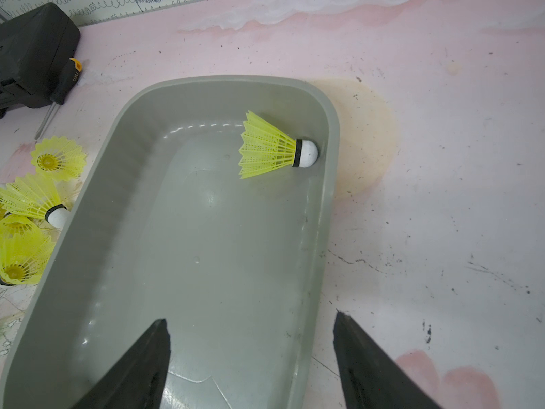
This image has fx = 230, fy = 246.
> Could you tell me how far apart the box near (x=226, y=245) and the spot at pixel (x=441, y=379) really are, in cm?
~19.9 cm
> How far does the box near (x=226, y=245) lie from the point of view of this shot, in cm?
~24.2 cm
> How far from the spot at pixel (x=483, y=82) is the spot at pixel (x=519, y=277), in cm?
~17.4 cm
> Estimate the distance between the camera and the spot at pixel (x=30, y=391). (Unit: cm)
~19.2 cm
